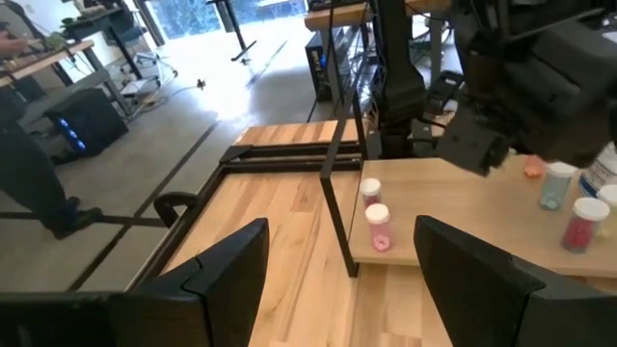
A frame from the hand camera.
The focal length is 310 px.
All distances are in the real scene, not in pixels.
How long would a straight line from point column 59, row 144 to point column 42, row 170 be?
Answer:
roughly 4.4 ft
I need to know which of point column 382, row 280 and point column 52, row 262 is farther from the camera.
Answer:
point column 52, row 262
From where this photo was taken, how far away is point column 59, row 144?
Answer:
The camera is 9.6 ft from point column 59, row 144.
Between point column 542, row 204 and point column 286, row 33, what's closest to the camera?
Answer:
Point column 542, row 204, I think.
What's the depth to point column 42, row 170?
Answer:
Approximately 6.1 ft.
